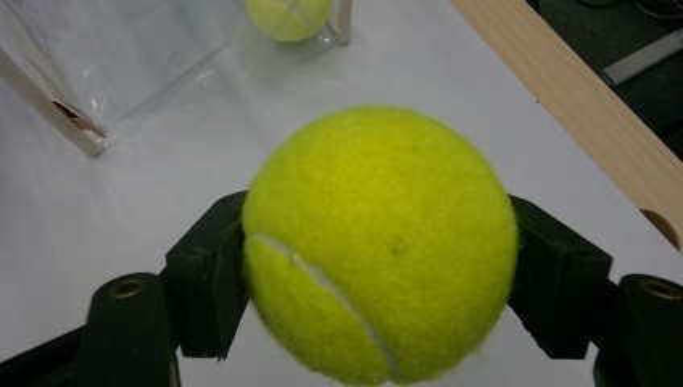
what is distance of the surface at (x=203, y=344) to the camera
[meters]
~0.070 m
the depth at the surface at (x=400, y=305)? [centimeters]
~6.4 cm
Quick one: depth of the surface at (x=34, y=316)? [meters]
~0.220 m
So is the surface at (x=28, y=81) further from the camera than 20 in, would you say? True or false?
False
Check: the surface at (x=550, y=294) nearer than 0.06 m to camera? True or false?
False
